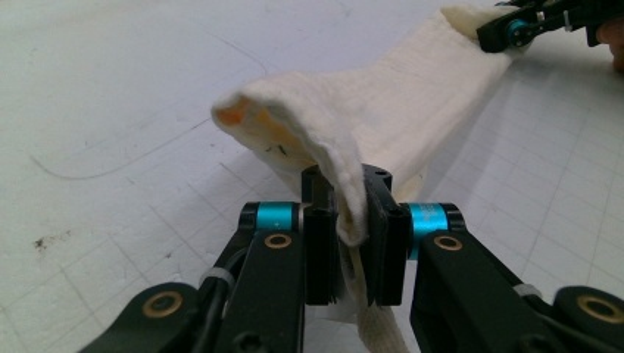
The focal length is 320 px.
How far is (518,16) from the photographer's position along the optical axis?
0.236 metres

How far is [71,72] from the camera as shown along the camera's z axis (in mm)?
207

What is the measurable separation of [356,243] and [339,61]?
192 millimetres

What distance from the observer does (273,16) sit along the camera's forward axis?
0.931ft

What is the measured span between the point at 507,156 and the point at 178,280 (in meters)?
0.191

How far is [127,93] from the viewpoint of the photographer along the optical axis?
0.654 ft

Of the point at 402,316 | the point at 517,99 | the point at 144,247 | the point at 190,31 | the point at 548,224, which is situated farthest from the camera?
the point at 190,31

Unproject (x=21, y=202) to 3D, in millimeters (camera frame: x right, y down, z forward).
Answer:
(-132, 12, 144)

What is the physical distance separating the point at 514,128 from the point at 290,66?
0.160 metres

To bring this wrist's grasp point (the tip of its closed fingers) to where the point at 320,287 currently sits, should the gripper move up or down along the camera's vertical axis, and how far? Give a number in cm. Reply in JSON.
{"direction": "down", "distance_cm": 2.1}

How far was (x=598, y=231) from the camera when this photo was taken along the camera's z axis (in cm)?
16.2

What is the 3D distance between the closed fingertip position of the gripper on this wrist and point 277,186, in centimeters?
5.7

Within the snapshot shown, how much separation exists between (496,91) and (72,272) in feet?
0.914

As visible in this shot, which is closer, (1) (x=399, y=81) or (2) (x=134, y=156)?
(2) (x=134, y=156)

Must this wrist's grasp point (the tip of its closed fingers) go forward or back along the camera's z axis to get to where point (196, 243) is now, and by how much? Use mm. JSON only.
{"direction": "forward", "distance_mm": 25}

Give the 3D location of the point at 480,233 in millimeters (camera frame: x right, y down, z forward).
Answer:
(82, 28, 155)

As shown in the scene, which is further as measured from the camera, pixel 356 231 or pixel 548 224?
pixel 548 224

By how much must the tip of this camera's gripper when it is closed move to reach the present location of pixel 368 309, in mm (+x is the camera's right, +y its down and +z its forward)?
(6, 29, -26)

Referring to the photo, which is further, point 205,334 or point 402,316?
point 402,316

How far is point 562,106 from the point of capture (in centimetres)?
23.4

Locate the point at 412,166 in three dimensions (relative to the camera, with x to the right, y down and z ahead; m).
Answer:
(0.052, -0.005, 0.166)

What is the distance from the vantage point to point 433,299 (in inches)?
2.63

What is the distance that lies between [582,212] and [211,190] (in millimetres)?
195

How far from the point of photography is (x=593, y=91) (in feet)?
0.824

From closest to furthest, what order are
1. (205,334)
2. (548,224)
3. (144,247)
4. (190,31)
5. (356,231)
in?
1. (205,334)
2. (356,231)
3. (144,247)
4. (548,224)
5. (190,31)

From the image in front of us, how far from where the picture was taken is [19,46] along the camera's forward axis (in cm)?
22.1

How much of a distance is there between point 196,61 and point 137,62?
3.9 cm
